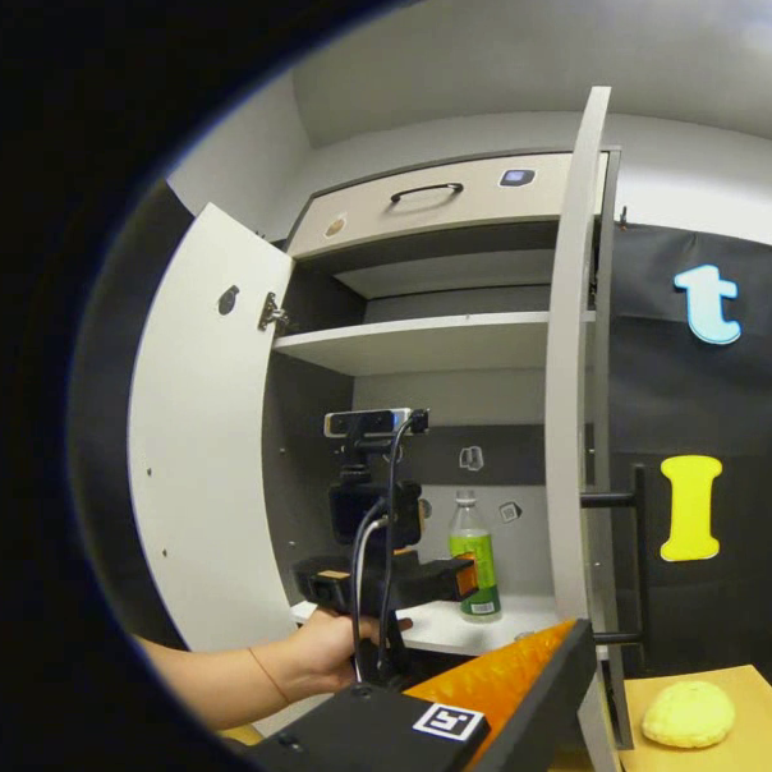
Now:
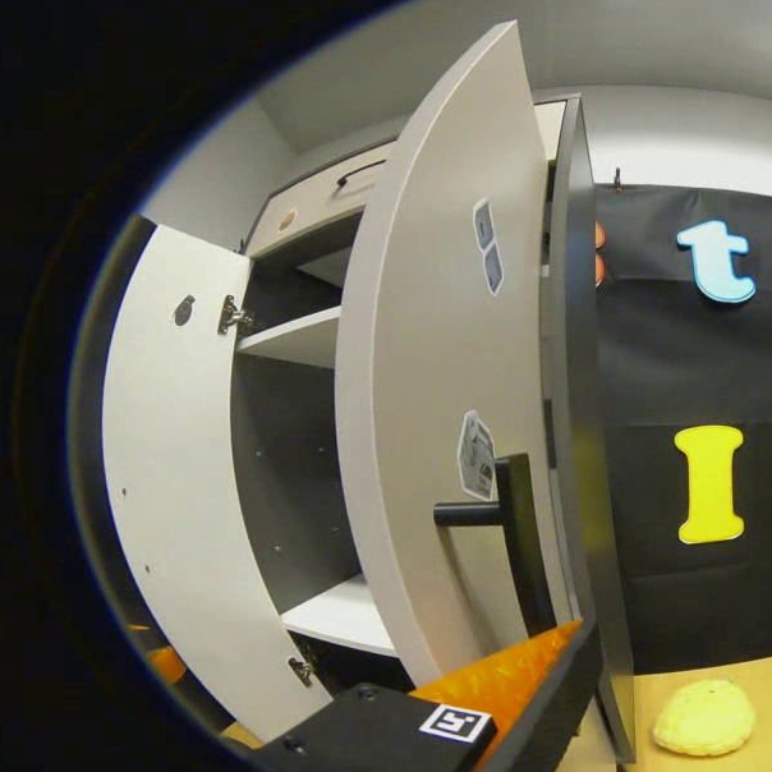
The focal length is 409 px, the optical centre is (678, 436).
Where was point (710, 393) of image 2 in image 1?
[695, 425]
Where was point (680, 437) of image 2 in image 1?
[666, 465]
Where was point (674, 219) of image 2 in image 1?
[672, 261]
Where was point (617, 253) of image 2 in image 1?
[620, 291]
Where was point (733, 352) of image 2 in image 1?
[718, 389]
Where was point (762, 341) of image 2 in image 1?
[744, 381]
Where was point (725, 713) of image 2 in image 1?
[708, 709]
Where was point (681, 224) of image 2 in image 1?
[679, 266]
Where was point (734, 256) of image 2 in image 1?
[724, 300]
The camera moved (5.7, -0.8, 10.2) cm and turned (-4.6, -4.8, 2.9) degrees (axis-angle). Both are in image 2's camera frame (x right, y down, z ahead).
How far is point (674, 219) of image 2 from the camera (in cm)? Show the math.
Same point in image 1: (672, 261)
Lens distortion: too large to triangulate
Depth by eye ≈ 107.0 cm
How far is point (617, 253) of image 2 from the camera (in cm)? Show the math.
Same point in image 1: (620, 291)
Lens distortion: too large to triangulate
Depth by eye ≈ 102.0 cm
